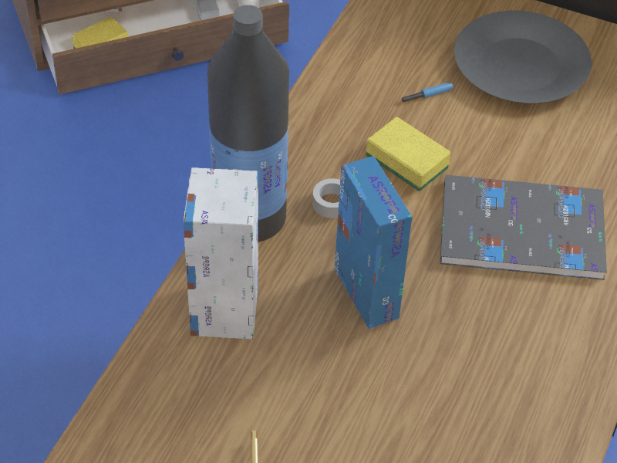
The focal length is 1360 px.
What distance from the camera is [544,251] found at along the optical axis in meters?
1.591

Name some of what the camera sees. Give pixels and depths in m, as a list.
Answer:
- book (523,227): 1.614 m
- plate (523,56): 1.827 m

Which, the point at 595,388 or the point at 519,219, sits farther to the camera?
the point at 519,219

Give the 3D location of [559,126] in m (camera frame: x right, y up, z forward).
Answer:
(0.322, 0.135, 1.748)

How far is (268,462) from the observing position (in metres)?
1.413

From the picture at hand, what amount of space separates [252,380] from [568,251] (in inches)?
15.96

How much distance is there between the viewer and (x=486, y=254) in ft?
5.202

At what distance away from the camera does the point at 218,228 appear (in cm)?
137.5

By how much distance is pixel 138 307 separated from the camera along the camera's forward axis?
273.0cm

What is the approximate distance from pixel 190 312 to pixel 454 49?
56.6 cm

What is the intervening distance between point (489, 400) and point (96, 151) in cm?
171.2

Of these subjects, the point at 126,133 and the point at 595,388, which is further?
the point at 126,133

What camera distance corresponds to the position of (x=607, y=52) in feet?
6.048

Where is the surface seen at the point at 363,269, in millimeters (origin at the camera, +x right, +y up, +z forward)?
(60, -42, 1482)

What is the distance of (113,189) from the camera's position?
2.936 metres

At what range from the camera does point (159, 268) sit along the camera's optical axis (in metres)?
2.797

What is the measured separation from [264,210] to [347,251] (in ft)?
0.382

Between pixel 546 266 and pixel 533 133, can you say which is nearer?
pixel 546 266
